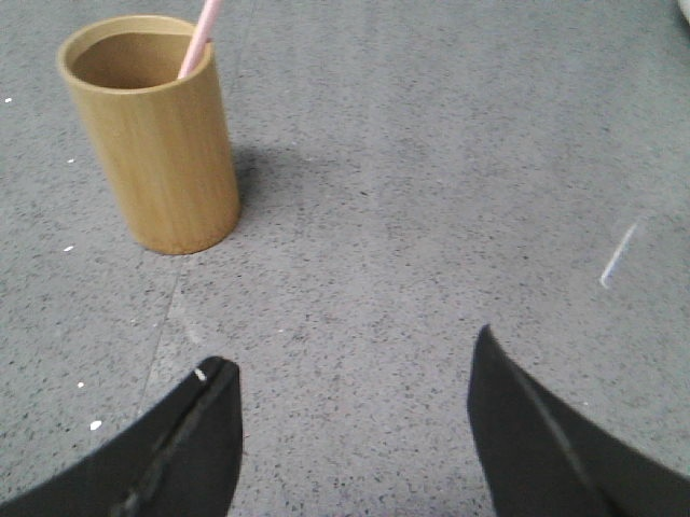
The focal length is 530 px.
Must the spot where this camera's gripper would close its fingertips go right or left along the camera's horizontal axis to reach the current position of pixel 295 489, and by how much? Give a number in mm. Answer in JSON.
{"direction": "left", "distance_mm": 26}

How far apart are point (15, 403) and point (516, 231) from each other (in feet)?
1.107

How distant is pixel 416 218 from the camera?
1.296 ft

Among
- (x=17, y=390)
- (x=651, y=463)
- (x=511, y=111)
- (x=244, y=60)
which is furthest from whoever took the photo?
(x=244, y=60)

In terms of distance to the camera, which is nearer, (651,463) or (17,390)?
(651,463)

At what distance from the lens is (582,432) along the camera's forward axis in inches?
3.11

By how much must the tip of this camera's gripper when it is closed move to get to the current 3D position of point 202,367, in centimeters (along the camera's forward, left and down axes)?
(-1.1, 3.1, -0.8)

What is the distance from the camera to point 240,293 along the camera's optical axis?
0.348 meters

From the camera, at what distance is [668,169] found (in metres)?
0.437

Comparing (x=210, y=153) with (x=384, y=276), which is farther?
(x=384, y=276)

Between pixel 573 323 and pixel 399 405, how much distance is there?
0.127 m

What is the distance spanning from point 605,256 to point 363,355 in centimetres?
19.0

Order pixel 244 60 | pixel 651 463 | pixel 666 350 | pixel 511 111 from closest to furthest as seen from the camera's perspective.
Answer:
pixel 651 463
pixel 666 350
pixel 511 111
pixel 244 60

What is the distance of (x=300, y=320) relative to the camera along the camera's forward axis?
33.6 cm

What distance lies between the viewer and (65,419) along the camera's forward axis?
292 millimetres

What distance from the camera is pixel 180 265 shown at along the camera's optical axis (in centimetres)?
36.1

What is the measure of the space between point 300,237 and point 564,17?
428 millimetres

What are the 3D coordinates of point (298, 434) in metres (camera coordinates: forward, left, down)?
(0.290, 0.024, 0.103)

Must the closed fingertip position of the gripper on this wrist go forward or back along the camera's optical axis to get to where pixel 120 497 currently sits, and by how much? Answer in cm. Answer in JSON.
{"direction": "back", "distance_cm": 5.1}

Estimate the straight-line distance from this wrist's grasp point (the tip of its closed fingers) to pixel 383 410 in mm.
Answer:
194

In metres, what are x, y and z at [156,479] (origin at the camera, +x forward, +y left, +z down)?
(0.071, 0.025, 0.031)

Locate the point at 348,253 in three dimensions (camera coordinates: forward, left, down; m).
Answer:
(0.371, -0.005, 0.005)

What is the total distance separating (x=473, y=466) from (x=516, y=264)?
0.146 meters

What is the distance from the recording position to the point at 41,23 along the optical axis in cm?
56.2

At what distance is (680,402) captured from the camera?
30.8 centimetres

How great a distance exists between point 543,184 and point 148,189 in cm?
29.4
